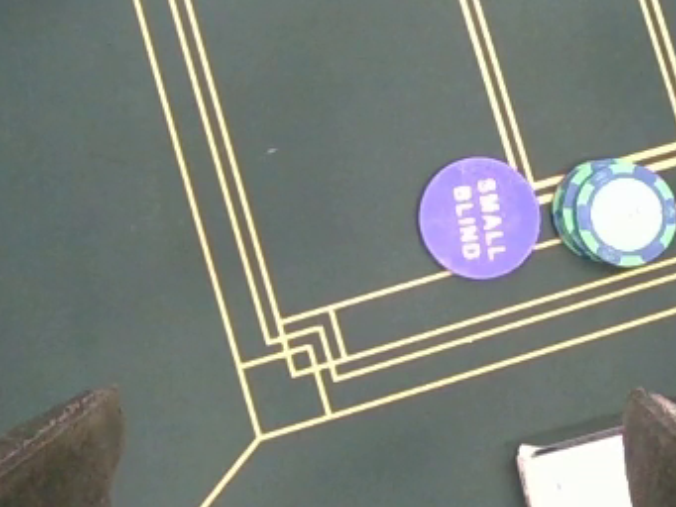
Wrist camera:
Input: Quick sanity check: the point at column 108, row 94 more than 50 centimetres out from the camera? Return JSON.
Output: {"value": false}
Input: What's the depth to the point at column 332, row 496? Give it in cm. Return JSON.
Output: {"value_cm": 32.1}
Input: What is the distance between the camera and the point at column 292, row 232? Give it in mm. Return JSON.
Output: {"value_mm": 330}
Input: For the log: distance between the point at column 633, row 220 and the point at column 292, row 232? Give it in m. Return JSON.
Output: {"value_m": 0.130}
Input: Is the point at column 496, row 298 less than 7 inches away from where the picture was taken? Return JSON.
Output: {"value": false}
